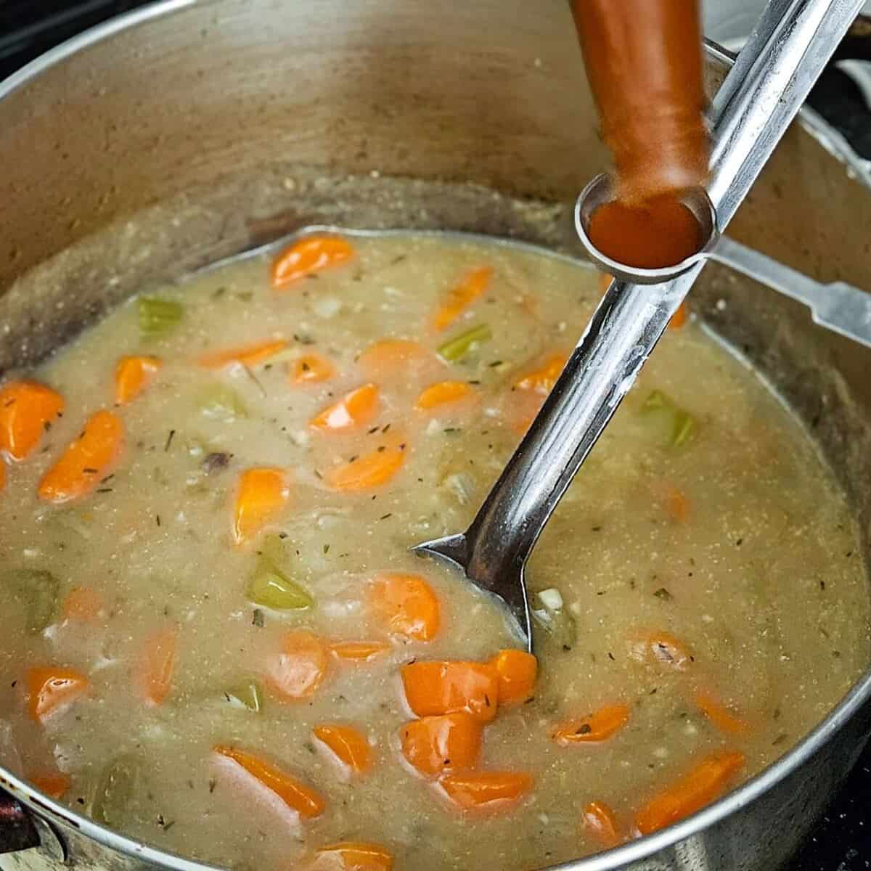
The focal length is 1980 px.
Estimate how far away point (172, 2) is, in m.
0.607
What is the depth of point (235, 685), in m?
0.541
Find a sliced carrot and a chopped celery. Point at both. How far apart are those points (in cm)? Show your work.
Sliced carrot: pixel (277, 782), depth ~ 51.7 cm
Chopped celery: pixel (115, 790), depth ~ 51.9 cm
Offset in the image plane ~ 4.3 cm
Depth offset = 51.9 - 51.7 = 0.2 cm
Total distance = sqrt(offset in the image plane**2 + depth offset**2) = sqrt(4.3**2 + 0.2**2) = 4.3 cm
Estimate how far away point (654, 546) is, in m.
0.578
